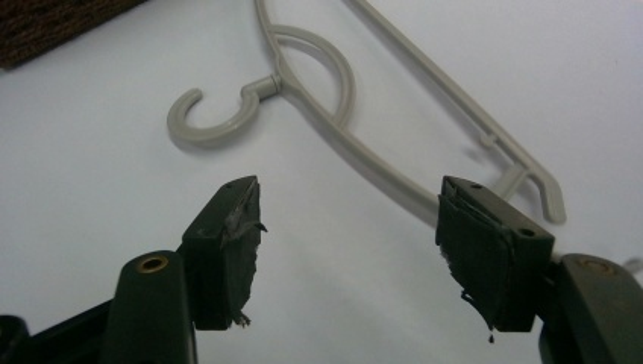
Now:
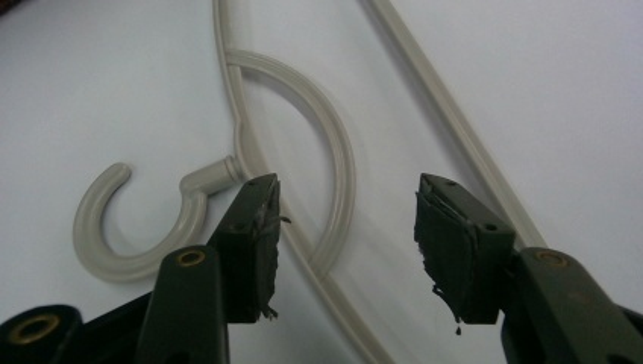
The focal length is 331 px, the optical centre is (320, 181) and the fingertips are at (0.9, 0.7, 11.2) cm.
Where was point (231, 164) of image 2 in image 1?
[275, 77]
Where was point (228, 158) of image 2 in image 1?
[273, 74]
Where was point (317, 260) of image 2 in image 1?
[336, 119]
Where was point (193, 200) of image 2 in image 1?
[251, 97]
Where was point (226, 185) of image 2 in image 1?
[272, 92]
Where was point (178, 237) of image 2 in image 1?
[239, 118]
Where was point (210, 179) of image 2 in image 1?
[262, 86]
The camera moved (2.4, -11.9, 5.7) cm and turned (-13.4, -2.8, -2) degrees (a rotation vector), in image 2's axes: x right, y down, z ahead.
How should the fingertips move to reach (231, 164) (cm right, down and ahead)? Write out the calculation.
Match in image 1: (275, 77)
Lens distortion: small
With the camera's turn undone = (275, 77) rotated by (13.4, 2.8, 2) degrees = (293, -17)
Disparity in y = -17 - 164 = -181 px
Pixels from centre = -17 - 181 = -198 px
Depth = (focal length * move down - pixels from centre * move ahead) / disparity = (331 * (-11.9) - (-198) * 5.7) / (-181) = (-3938.9 - (-1128.6)) / (-181) = -2810.3 / (-181) = 15.5 cm
Right of the camera = (x - centre x) * depth / focal length = (231 - 320) * 15.5 / 331 = -4.2 cm
Down from the camera = (y - centre y) * depth / focal length = (164 - 181) * 15.5 / 331 = -0.8 cm
Offset = (right, down, depth) - fingertips = (-4.2, -0.8, 15.5) - (0.9, 0.7, 11.2) = (-5.1, -1.5, 4.3) cm
Would closing now pinch that exact spot? no
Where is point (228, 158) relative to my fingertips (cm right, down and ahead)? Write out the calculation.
Match in image 1: (273, 74)
Lens distortion: small
With the camera's turn undone = (273, 74) rotated by (13.4, 2.8, 2) degrees = (291, -21)
Disparity in y = -21 - 158 = -179 px
Pixels from centre = -21 - 181 = -202 px
Depth = (focal length * move down - pixels from centre * move ahead) / disparity = (331 * (-11.9) - (-202) * 5.7) / (-179) = (-3938.9 - (-1151.4)) / (-179) = -2787.5 / (-179) = 15.6 cm
Right of the camera = (x - centre x) * depth / focal length = (228 - 320) * 15.6 / 331 = -4.3 cm
Down from the camera = (y - centre y) * depth / focal length = (158 - 181) * 15.6 / 331 = -1.1 cm
Offset = (right, down, depth) - fingertips = (-4.3, -1.1, 15.6) - (0.9, 0.7, 11.2) = (-5.2, -1.8, 4.4) cm
Would closing now pinch that exact spot? no
